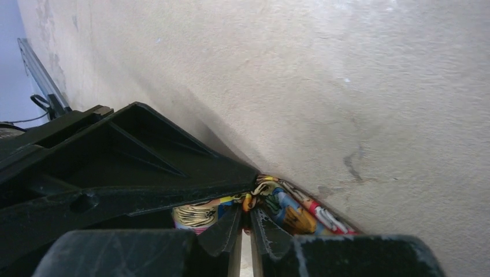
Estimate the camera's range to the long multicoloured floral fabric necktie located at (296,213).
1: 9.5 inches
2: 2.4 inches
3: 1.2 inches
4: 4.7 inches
4: 4.7 inches
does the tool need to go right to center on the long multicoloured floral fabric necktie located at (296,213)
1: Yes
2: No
1: Yes
